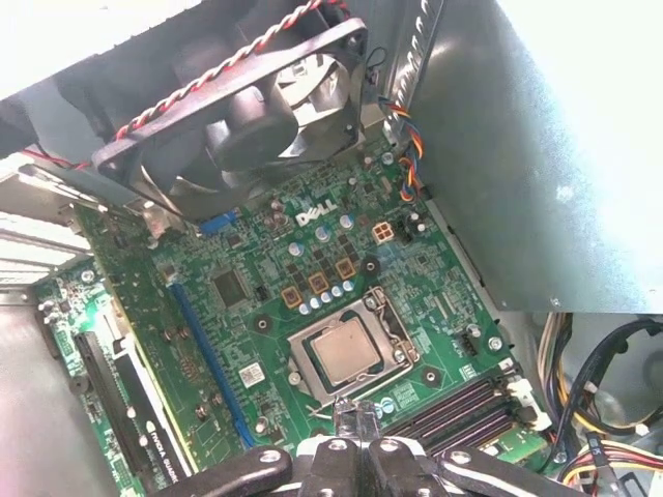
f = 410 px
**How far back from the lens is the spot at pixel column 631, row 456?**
20.0 cm

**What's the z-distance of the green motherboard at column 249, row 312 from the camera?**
25.5 cm

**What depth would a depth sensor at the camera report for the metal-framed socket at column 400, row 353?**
24.7 cm

